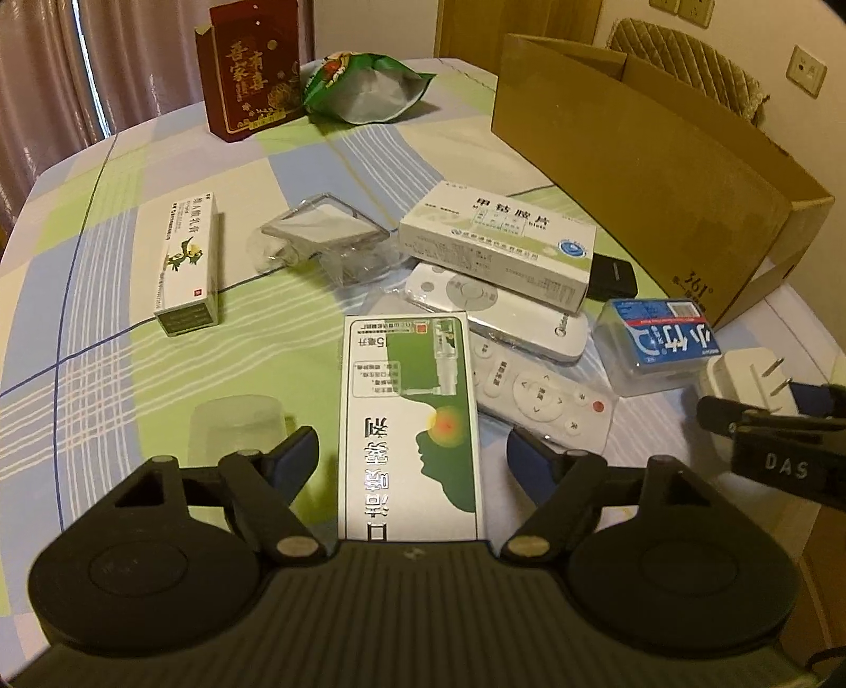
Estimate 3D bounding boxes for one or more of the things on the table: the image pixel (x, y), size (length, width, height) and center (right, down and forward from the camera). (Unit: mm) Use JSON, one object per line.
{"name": "clear plastic packaging", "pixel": [351, 247], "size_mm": [105, 61, 38], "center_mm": [-71, -70, 241]}

